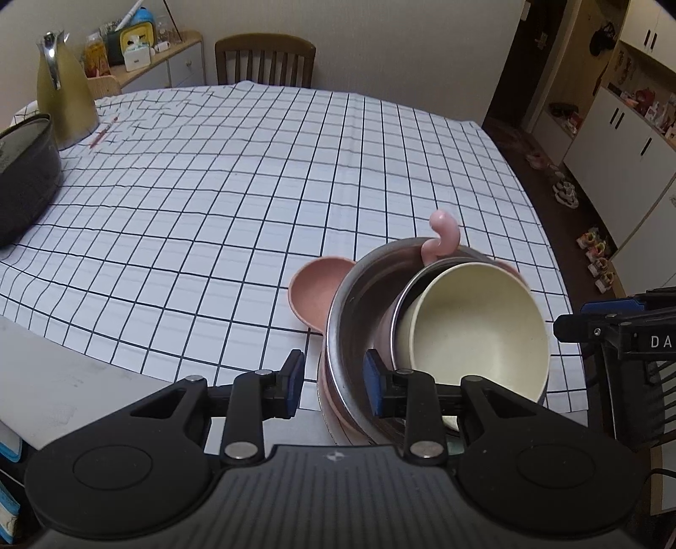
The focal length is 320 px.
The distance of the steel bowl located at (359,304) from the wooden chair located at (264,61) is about 1.318 meters.
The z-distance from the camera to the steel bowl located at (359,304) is 0.233 meters.
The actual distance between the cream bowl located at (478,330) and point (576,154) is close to 2.671 meters.
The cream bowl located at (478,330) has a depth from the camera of 0.221 meters.
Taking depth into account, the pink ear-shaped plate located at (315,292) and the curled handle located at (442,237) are 0.119 meters apart.
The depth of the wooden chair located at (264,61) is 1.087 meters.
